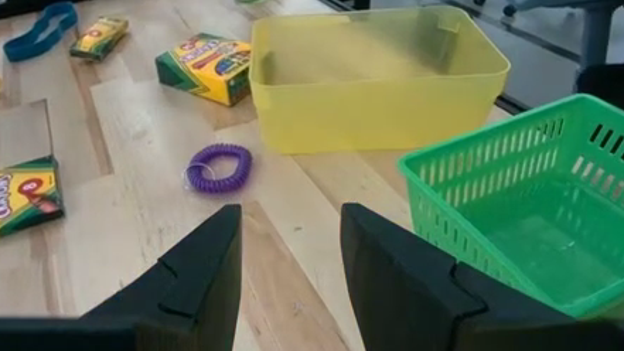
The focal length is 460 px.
Q1. Looking at the fingertips, which is closer: the smooth translucent yellow plastic bin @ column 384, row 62 or the green basket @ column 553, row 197?
A1. green basket

